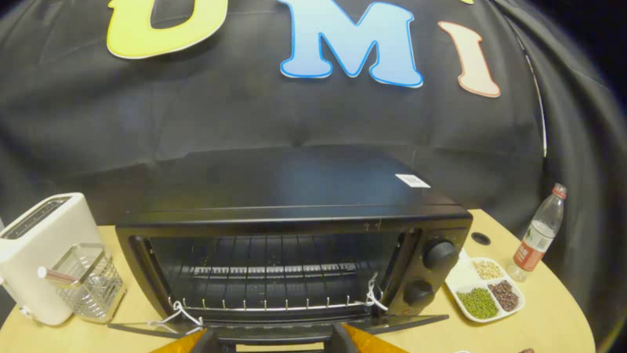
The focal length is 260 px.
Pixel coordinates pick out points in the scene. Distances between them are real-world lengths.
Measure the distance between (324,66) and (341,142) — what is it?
20.2cm

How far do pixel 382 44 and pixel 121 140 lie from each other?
65.5 centimetres

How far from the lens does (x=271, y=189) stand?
24.5 centimetres

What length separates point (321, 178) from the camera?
284mm

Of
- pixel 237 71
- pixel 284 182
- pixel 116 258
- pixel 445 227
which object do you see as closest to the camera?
pixel 445 227

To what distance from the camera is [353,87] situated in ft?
1.769

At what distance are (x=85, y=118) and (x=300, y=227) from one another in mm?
589

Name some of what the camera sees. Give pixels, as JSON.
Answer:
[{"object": "electric oven", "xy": [294, 246]}, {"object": "round wooden table", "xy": [41, 344]}, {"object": "white toaster", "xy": [38, 254]}]

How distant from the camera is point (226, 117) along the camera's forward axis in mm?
500

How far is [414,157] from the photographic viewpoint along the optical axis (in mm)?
608

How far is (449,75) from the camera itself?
541mm

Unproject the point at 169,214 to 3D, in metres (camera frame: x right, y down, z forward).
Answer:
(-0.122, 0.033, 0.186)

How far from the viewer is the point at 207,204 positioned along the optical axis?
0.684 ft

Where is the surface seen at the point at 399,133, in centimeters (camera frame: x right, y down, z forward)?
(21.1, -12.4, 58.6)

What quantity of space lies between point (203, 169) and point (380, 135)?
0.420 meters

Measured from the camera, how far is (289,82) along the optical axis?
1.668ft

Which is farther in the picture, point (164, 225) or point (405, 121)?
point (405, 121)

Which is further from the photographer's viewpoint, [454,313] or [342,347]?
[454,313]
